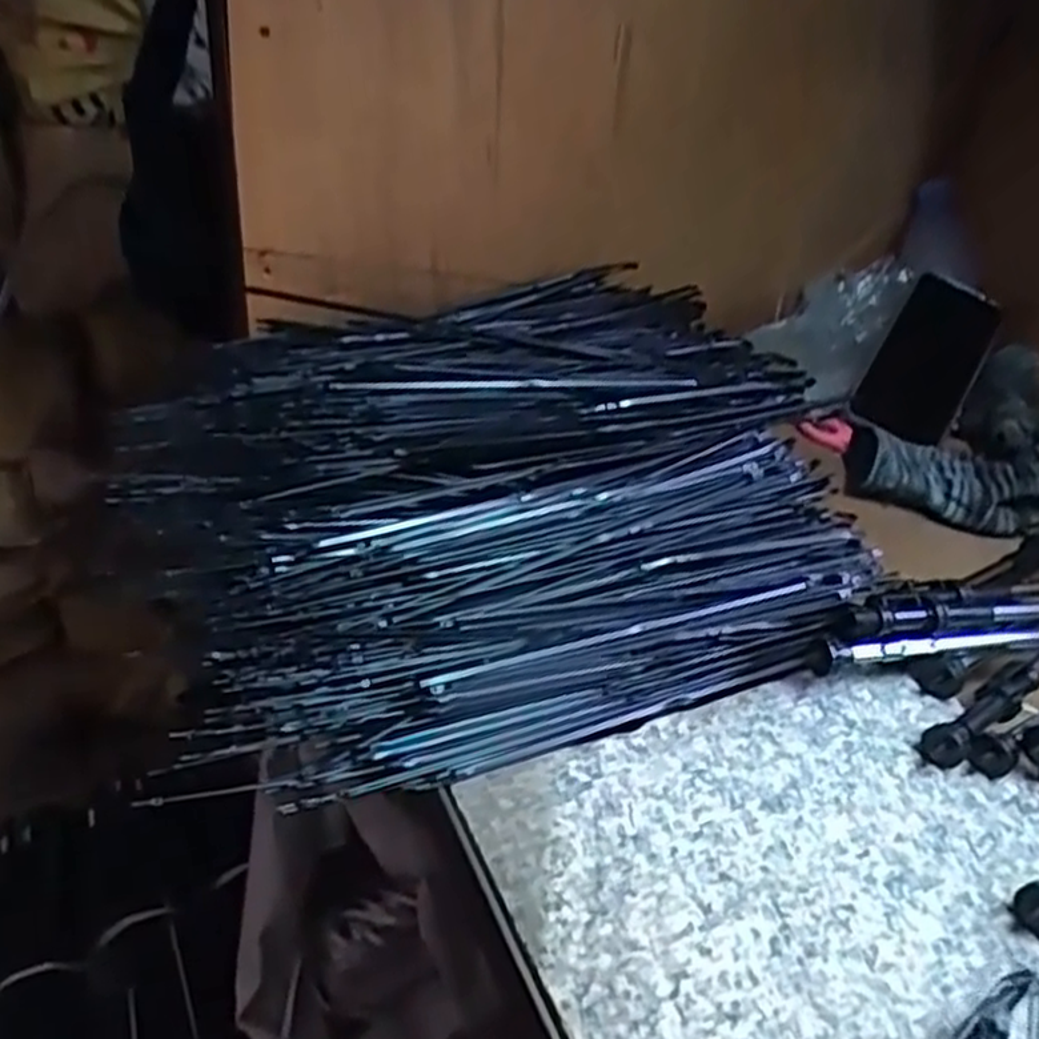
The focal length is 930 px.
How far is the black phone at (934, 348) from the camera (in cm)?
70.4
